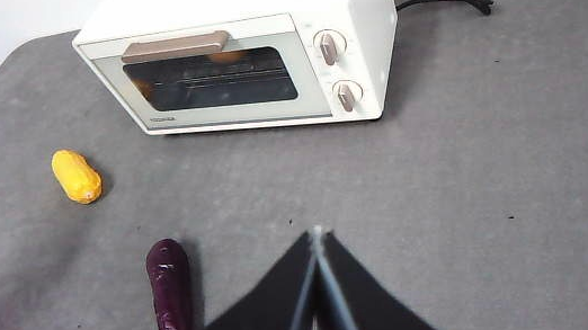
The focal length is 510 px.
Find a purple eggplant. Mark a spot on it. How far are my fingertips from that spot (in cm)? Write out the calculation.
Where the fingertips would meet: pixel (320, 242), depth ≈ 13.4 cm
Purple eggplant: pixel (168, 264), depth ≈ 57.1 cm
Ahead = object depth - fingertip depth = 57.1 - 13.4 = 43.7 cm
Right of the fingertips ≈ -17.1 cm
Down from the fingertips ≈ 10.8 cm
Straight-line distance = √(ahead² + right² + down²) = √(43.7² + (-17.1)² + 10.8²) = 48.2 cm
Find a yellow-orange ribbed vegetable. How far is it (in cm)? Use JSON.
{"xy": [80, 180], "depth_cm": 71.1}
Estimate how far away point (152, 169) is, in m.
0.737
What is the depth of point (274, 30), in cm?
55.5
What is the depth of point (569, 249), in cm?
48.8
